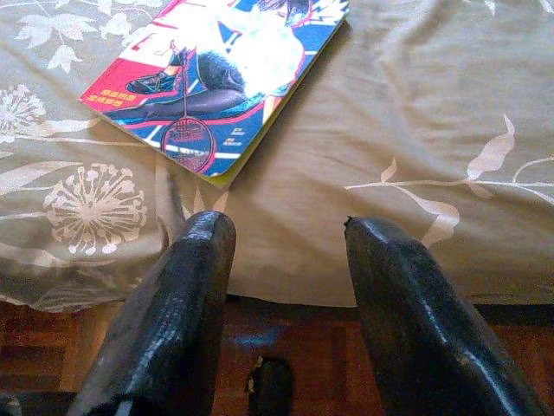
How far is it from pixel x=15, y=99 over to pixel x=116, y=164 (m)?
~0.106 metres

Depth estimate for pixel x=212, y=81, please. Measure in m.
~0.257 metres

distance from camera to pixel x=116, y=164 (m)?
~0.253 metres

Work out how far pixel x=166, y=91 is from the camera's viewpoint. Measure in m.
~0.254 metres

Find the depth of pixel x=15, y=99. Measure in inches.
~10.7 inches

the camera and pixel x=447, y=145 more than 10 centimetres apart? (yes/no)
yes

